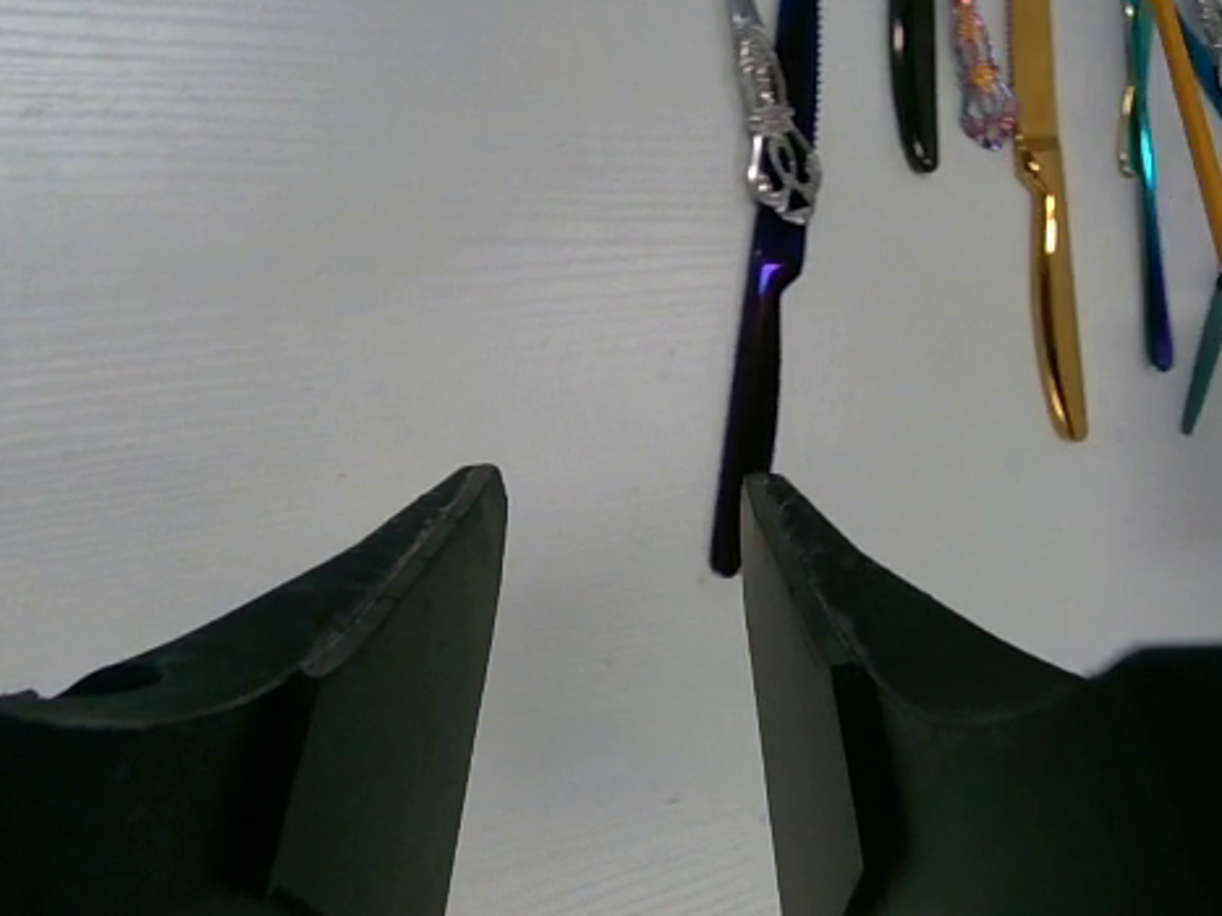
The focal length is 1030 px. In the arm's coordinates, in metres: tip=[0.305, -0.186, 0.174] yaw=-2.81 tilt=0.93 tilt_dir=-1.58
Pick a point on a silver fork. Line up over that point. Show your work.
Silver fork: at (783, 176)
Spot straight below the gripper: (417, 421)
Error right in the image ≈ 0.112 m
Error up in the image ≈ 0.076 m
Image right, in the arm's axes = (cos(yaw), sin(yaw)) = (cos(-2.81), sin(-2.81)) = (-0.946, -0.326)
Image up, in the arm's axes = (-sin(yaw), cos(yaw)) = (0.326, -0.946)
Move = error right × image right + error up × image up = 0.112 × (-0.946, -0.326) + 0.076 × (0.326, -0.946) = (-0.081, -0.108) m
New position = tip + move = (0.305, -0.186) + (-0.081, -0.108) = (0.224, -0.294) m
Distance to move = √((-0.081)² + (-0.108)²) = 0.135 m
Lined up before the move (within 0.02 m)? 0.135 ≥ 0.02, so no
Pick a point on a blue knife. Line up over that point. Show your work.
Blue knife: at (778, 242)
Spot straight below the gripper: (417, 421)
Error right in the image ≈ 0.112 m
Error up in the image ≈ 0.056 m
Image right, in the arm's axes = (cos(yaw), sin(yaw)) = (cos(-2.81), sin(-2.81)) = (-0.946, -0.326)
Image up, in the arm's axes = (-sin(yaw), cos(yaw)) = (0.326, -0.946)
Move = error right × image right + error up × image up = 0.112 × (-0.946, -0.326) + 0.056 × (0.326, -0.946) = (-0.088, -0.089) m
New position = tip + move = (0.305, -0.186) + (-0.088, -0.089) = (0.217, -0.275) m
Distance to move = √((-0.088)² + (-0.089)²) = 0.125 m
Lined up before the move (within 0.02 m)? 0.125 ≥ 0.02, so no
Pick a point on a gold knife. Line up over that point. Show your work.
Gold knife: at (1040, 160)
Spot straight below the gripper: (417, 421)
Error right in the image ≈ 0.219 m
Error up in the image ≈ 0.090 m
Image right, in the arm's axes = (cos(yaw), sin(yaw)) = (cos(-2.81), sin(-2.81)) = (-0.946, -0.326)
Image up, in the arm's axes = (-sin(yaw), cos(yaw)) = (0.326, -0.946)
Move = error right × image right + error up × image up = 0.219 × (-0.946, -0.326) + 0.090 × (0.326, -0.946) = (-0.178, -0.157) m
New position = tip + move = (0.305, -0.186) + (-0.178, -0.157) = (0.127, -0.343) m
Distance to move = √((-0.178)² + (-0.157)²) = 0.237 m
Lined up before the move (within 0.02 m)? 0.237 ≥ 0.02, so no
